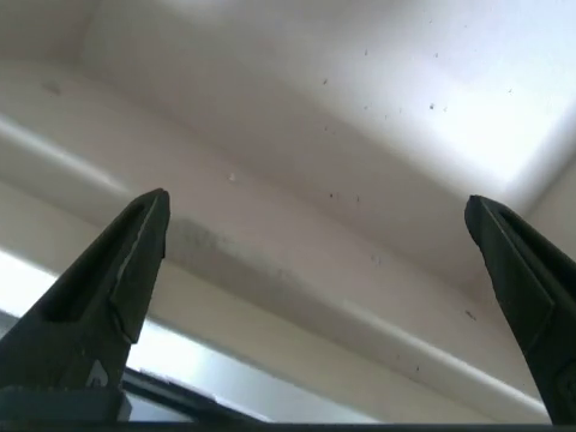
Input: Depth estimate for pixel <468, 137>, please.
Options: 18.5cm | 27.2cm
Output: 27.2cm
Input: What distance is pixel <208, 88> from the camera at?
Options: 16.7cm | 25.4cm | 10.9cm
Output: 25.4cm
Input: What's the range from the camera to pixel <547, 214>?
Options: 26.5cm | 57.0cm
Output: 26.5cm
